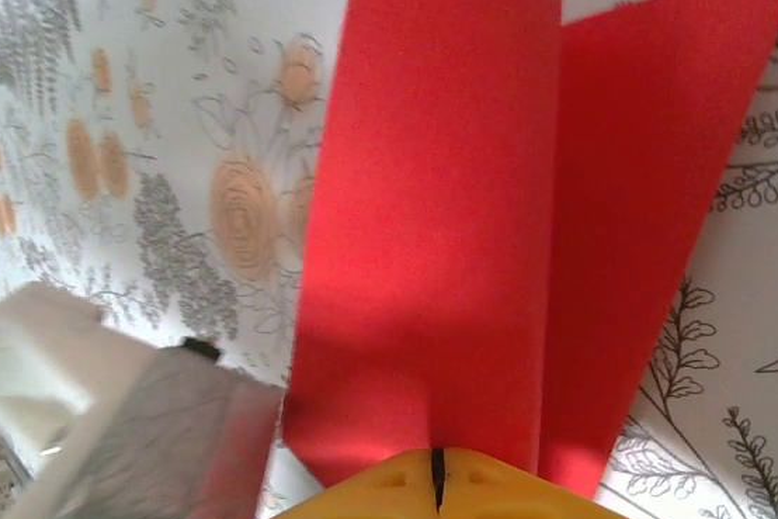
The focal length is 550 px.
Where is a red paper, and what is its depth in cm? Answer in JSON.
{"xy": [424, 346], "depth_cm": 8.6}
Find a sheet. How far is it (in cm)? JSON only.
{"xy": [143, 58], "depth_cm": 20.2}
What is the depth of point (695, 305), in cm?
8.9
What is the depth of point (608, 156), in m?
0.090
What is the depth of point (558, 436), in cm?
10.8
